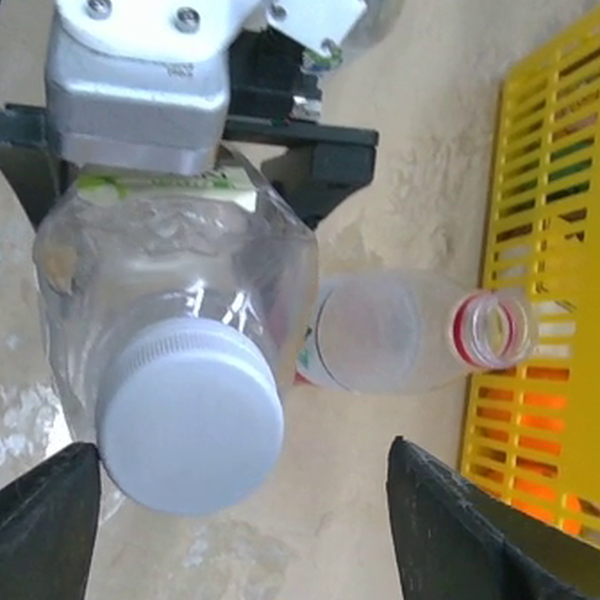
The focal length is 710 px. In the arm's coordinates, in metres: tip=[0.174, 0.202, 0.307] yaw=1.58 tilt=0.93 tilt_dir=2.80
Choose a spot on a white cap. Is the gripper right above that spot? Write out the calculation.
White cap: at (191, 425)
Spot straight below the gripper: (241, 457)
Gap right in the picture ≈ -0.012 m
Gap up in the picture ≈ 0.007 m
Picture right, in the arm's axes = (cos(yaw), sin(yaw)) = (cos(1.58), sin(1.58)) = (-0.009, 1.000)
Picture up, in the arm's axes = (-sin(yaw), cos(yaw)) = (-1.000, -0.009)
Move = gap right × picture right + gap up × picture up = -0.012 × (-0.009, 1.000) + 0.007 × (-1.000, -0.009) = (-0.007, -0.012) m
New position = tip + move = (0.174, 0.202) + (-0.007, -0.012) = (0.167, 0.190) m
Distance to move = √((-0.007)² + (-0.012)²) = 0.014 m
Lined up (within 0.02 m)? 0.014 < 0.02, so yes
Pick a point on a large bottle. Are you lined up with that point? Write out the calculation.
Large bottle: at (181, 281)
Spot straight below the gripper: (241, 457)
Gap right in the picture ≈ -0.001 m
Gap up in the picture ≈ 0.041 m
Picture right, in the arm's axes = (cos(yaw), sin(yaw)) = (cos(1.58), sin(1.58)) = (-0.009, 1.000)
Picture up, in the arm's axes = (-sin(yaw), cos(yaw)) = (-1.000, -0.009)
Move = gap right × picture right + gap up × picture up = -0.001 × (-0.009, 1.000) + 0.041 × (-1.000, -0.009) = (-0.041, -0.001) m
New position = tip + move = (0.174, 0.202) + (-0.041, -0.001) = (0.133, 0.201) m
Distance to move = √((-0.041)² + (-0.001)²) = 0.041 m
Lined up (within 0.02 m)? 0.041 ≥ 0.02, so no
